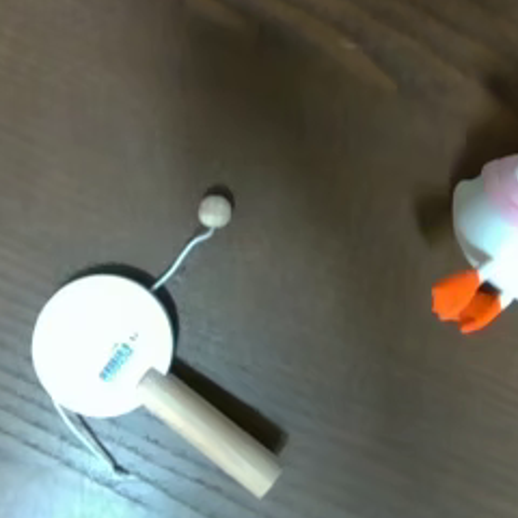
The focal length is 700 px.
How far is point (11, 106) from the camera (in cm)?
26.1
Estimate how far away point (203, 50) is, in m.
0.27
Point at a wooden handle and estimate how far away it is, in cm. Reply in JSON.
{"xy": [175, 404], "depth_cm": 24.8}
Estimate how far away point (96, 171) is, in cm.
26.2
